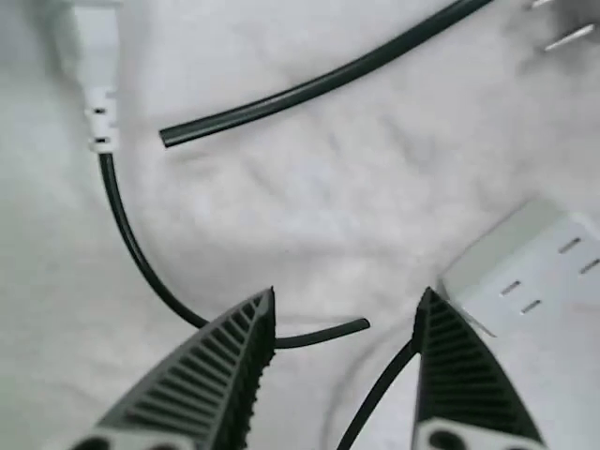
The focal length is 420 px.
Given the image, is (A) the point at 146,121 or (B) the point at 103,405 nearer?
(A) the point at 146,121

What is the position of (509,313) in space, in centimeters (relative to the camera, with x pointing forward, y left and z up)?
(17.2, -8.5, -3.6)

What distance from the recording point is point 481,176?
14.5 cm

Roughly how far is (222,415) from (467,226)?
11.1cm

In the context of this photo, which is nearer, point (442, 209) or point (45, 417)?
point (442, 209)

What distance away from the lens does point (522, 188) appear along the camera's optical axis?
0.148 metres

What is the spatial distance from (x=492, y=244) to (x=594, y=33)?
73 mm

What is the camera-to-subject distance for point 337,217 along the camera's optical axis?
0.151 meters

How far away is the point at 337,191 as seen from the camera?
14.6 centimetres

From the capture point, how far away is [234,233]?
15.3cm

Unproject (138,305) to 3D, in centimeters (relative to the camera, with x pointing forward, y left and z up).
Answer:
(16.6, 6.3, -3.1)

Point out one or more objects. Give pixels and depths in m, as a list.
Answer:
- white outlet socket (524,267): 0.162 m
- white plug (95,56): 0.102 m

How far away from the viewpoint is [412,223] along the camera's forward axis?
15.3 cm

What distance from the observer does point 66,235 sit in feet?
0.497

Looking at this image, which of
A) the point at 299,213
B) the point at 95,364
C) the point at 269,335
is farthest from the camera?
the point at 95,364

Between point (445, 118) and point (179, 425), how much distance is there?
114 mm

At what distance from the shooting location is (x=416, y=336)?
0.108 meters

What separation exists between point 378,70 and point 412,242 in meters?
0.062
